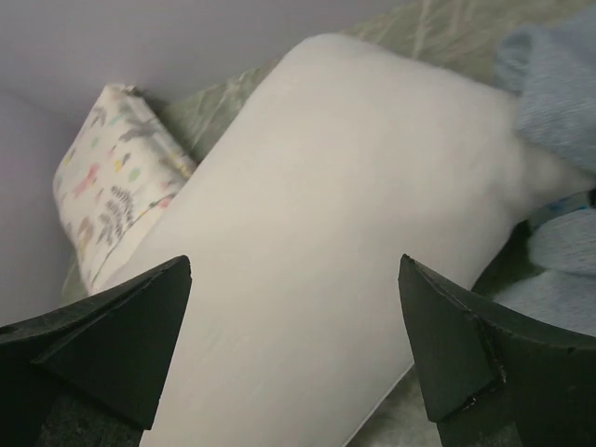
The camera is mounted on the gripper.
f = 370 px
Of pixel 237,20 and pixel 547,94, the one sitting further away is pixel 237,20.
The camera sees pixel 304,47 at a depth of 36 centimeters.
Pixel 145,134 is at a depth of 62 centimeters.
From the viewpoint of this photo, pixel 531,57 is 26 centimeters away.
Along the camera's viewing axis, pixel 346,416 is 27 centimeters out.
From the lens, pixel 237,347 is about 27 centimeters away.
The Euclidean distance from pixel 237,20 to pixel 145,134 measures 24 centimeters.
